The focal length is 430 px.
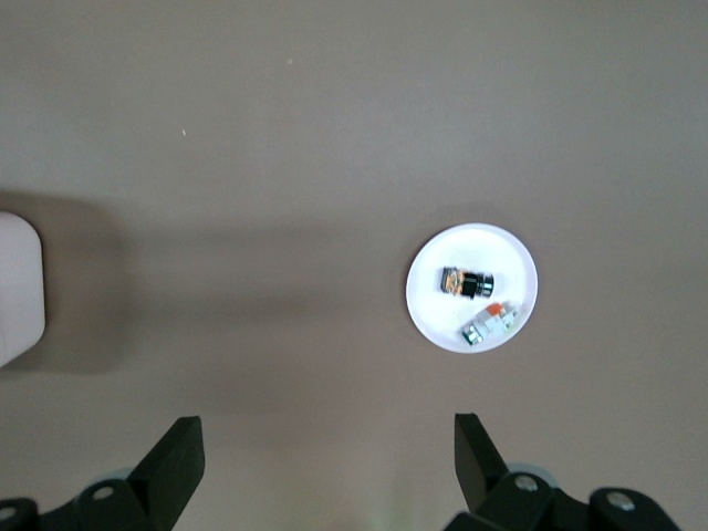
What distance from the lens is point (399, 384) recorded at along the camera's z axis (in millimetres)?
641

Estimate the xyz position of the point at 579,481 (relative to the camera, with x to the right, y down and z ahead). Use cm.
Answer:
(35.6, 34.4, 67.9)

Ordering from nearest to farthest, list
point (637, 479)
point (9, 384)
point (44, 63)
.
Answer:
point (44, 63), point (9, 384), point (637, 479)

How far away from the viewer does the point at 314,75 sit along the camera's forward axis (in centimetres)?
55.2

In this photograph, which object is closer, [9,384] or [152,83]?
[152,83]

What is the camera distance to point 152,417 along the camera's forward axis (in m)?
0.645

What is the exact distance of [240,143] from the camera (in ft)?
1.863

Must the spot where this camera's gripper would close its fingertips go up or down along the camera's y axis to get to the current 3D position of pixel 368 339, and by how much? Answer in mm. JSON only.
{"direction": "down", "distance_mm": 45}

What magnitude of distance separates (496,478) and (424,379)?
54.3cm

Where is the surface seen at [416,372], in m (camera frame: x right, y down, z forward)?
(0.089, 0.156, 0.637)

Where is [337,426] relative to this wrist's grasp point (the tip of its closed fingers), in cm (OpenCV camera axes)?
(-1.8, 18.4, 48.9)

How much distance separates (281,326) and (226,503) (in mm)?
313

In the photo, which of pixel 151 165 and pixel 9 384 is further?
pixel 9 384

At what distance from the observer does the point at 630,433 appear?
0.663m

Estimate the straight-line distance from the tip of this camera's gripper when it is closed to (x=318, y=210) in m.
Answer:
0.447

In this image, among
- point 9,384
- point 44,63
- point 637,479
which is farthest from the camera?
point 637,479

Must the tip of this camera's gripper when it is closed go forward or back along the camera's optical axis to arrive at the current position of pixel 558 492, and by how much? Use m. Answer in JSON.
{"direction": "back", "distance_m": 0.058}

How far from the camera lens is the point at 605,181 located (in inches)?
23.05

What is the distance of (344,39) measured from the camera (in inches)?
21.42

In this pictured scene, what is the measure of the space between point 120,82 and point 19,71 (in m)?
0.127

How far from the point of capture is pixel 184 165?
0.572 metres

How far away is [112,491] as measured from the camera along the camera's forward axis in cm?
10.4

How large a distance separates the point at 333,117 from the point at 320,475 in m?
0.535

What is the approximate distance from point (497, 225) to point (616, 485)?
1.555 feet

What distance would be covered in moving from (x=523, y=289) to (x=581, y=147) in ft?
0.679

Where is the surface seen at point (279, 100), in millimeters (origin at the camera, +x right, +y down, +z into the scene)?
(-101, -219, 558)

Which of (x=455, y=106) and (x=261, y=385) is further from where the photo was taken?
(x=261, y=385)
